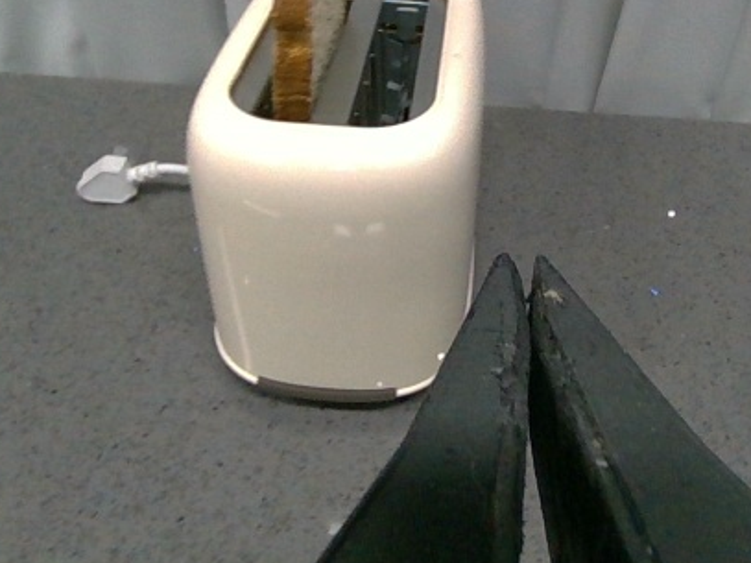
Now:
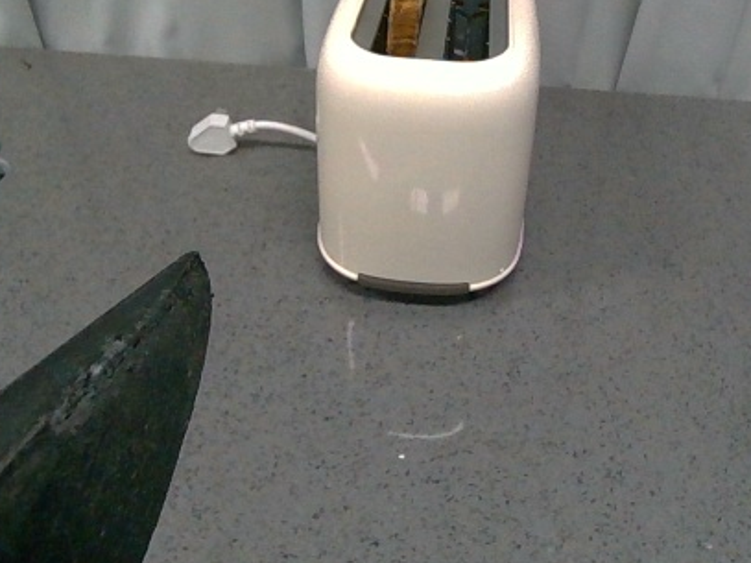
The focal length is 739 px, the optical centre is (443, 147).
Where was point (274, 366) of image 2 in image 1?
[144, 505]
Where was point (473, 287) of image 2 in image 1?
[401, 392]
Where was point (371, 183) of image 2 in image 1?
[262, 277]
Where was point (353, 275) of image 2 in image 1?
[252, 378]
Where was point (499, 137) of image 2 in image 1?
[423, 220]
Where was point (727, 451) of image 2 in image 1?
out of view
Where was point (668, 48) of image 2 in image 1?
[653, 65]
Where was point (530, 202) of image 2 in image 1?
[485, 261]
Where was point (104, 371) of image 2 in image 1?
on the gripper
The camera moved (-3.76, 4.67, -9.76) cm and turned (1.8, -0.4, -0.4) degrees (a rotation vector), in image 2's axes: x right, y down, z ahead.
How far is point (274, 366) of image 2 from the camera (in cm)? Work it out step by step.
Match in image 1: (144, 505)
Lens distortion: small
With the camera's turn undone = (144, 505) rotated by (-1.8, 0.4, 0.4) degrees = (143, 531)
Disparity in y = 531 - 366 = 165 px
Pixels from centre = 531 - 147 = 384 px
Depth = (focal length * move down - pixels from centre * move ahead) / disparity = (739 * 4.67 - 384 * (-9.76)) / 165 = (3451.13 - (-3747.84)) / 165 = 7198.97 / 165 = 43.6 cm
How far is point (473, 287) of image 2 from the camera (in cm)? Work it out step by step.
Match in image 1: (401, 392)
Lens distortion: small
With the camera's turn undone = (401, 392) rotated by (-1.8, 0.4, 0.4) degrees = (404, 418)
Disparity in y = 418 - 287 = 131 px
Pixels from centre = 418 - 147 = 271 px
Depth = (focal length * move down - pixels from centre * move ahead) / disparity = (739 * 4.67 - 271 * (-9.76)) / 131 = (3451.13 - (-2644.96)) / 131 = 6096.09 / 131 = 46.5 cm
